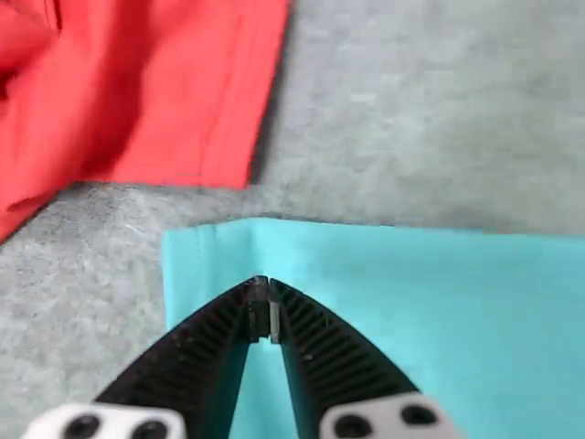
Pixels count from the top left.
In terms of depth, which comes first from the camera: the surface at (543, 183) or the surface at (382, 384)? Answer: The surface at (382, 384)
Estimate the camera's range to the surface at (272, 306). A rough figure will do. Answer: 12 centimetres
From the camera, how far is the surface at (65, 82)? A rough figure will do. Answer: 15 centimetres
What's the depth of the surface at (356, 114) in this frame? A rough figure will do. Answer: 17 centimetres
